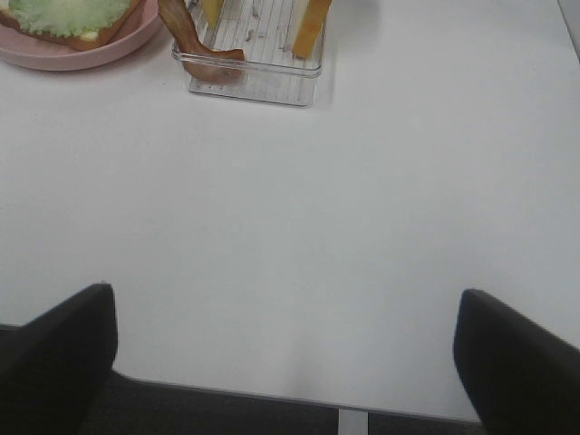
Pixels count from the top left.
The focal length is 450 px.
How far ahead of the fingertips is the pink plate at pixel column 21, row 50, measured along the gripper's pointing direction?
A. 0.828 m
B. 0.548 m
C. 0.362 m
C. 0.362 m
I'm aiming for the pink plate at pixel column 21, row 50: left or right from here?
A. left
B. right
A. left
